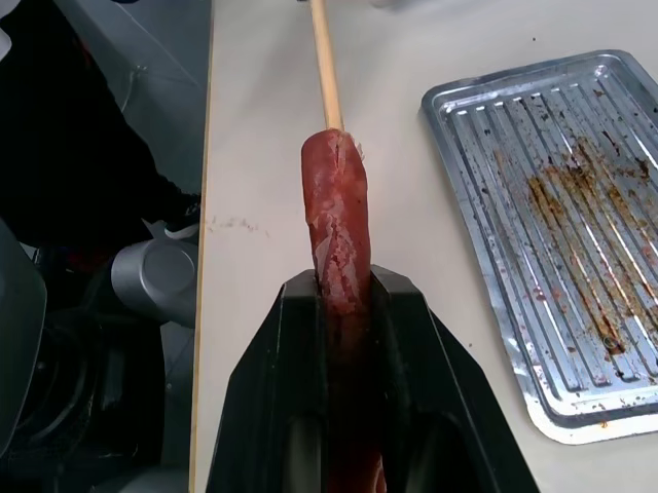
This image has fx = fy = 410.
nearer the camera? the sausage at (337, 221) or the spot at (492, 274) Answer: The sausage at (337, 221).
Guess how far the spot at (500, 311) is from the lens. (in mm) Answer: 208 millimeters.
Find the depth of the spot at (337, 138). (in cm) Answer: 9.7 centimeters.
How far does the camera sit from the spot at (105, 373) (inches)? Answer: 13.6 inches.
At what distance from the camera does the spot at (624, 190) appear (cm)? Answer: 22.3 centimeters.
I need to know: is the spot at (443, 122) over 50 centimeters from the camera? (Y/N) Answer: N.
